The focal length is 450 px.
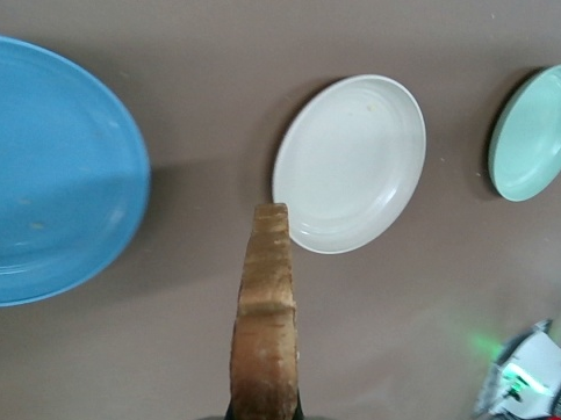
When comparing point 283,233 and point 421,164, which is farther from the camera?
point 421,164

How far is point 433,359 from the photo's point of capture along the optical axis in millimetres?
804

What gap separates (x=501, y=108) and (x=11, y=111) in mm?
570

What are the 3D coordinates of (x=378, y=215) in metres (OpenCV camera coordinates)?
(0.119, 0.007, 0.546)

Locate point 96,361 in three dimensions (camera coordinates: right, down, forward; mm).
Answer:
(-183, 151, 447)

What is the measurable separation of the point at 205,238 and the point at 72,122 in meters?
0.164

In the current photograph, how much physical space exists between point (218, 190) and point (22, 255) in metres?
0.174

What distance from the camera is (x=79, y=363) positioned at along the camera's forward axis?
0.439m

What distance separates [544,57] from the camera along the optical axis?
606 millimetres

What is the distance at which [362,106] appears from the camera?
1.568 ft

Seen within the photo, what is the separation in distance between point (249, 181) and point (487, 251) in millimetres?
489

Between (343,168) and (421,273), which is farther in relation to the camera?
(421,273)

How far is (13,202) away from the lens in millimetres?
348

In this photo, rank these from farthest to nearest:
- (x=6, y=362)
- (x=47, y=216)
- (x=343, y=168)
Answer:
1. (x=343, y=168)
2. (x=6, y=362)
3. (x=47, y=216)

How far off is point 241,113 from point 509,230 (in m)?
0.556

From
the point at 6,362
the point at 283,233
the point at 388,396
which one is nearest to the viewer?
the point at 283,233

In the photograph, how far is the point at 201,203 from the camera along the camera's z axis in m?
0.435

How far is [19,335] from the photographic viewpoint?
397 mm

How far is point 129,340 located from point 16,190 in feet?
0.622

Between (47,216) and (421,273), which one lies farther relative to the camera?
(421,273)

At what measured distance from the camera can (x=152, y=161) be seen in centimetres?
39.5

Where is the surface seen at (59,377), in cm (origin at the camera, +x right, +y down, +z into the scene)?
(-21.3, 16.2, 43.4)

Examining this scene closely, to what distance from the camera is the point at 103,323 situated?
0.434m
